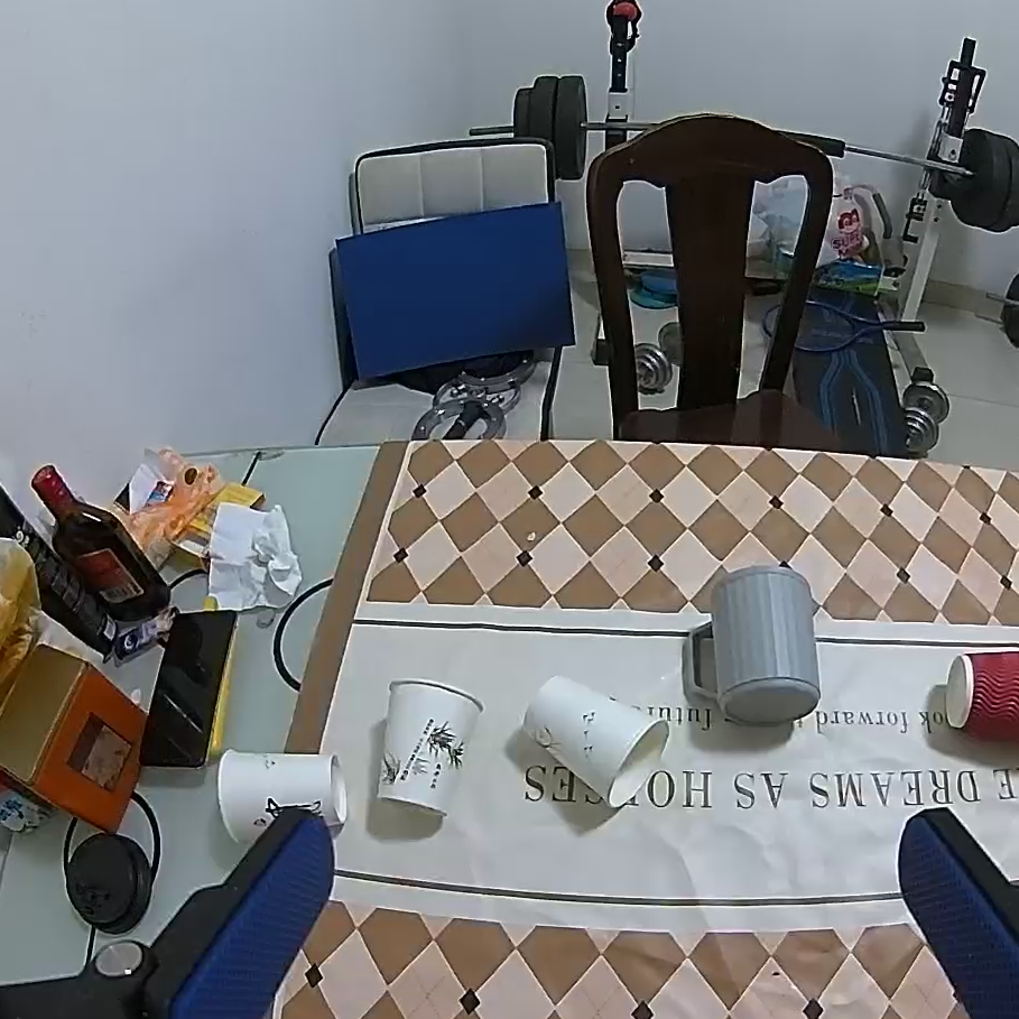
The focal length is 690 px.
- Which of the image's two halves, right or left, should you print if you want the dark bottle near (80, 607) out of the print?
A: left B: right
- B: right
- Starting at the white paper cup near (603, 739) in the picture, which horizontal direction leads toward the dark bottle near (80, 607), left or right?
A: left B: right
- A: left
- Which direction, left or right, would you tug the orange box near (67, 729) to get it nearer the middle of the image?
A: right B: left
- A: right
